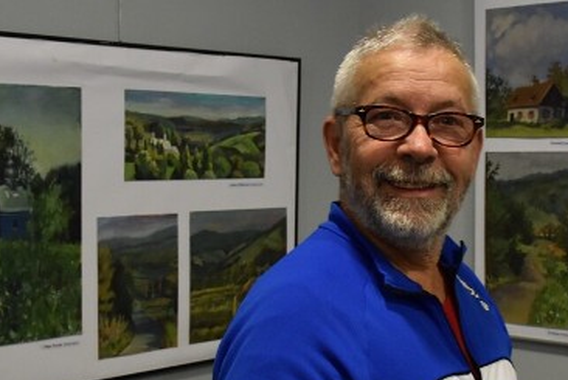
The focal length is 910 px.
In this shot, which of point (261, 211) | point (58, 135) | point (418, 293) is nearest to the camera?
point (418, 293)

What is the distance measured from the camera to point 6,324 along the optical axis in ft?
6.31

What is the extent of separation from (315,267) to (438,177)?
25cm

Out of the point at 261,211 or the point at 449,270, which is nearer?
the point at 449,270

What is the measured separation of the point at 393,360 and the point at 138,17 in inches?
47.7

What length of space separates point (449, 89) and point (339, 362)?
469mm

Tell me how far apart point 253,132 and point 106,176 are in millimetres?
443

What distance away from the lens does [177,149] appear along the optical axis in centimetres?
220

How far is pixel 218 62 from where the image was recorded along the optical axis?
2.30 metres

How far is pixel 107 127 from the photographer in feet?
6.83

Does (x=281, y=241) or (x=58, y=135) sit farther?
(x=281, y=241)

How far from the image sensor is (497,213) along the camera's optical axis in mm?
2324

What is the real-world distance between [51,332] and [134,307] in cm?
21

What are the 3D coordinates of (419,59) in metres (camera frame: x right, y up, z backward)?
(0.21, 0.20, -1.38)

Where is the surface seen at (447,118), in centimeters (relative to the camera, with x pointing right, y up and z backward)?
(25, 11, -139)

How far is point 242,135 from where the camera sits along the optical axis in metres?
2.34

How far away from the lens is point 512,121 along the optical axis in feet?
7.51

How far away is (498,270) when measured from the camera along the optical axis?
2324 mm

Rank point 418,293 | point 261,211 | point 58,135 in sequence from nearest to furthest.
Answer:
point 418,293 → point 58,135 → point 261,211

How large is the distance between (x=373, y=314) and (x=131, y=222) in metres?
0.98

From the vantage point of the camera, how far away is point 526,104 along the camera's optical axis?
88.7 inches

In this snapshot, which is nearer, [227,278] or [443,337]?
[443,337]

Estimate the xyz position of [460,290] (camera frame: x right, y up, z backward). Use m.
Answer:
(0.30, -0.17, -1.51)
